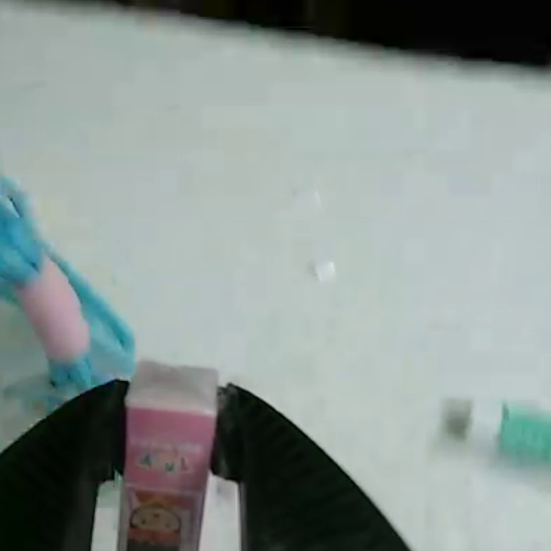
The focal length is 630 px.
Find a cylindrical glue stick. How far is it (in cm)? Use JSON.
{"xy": [529, 435], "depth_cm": 28.1}
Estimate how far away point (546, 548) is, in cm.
25.7
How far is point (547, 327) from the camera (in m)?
0.307
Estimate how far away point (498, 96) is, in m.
0.397
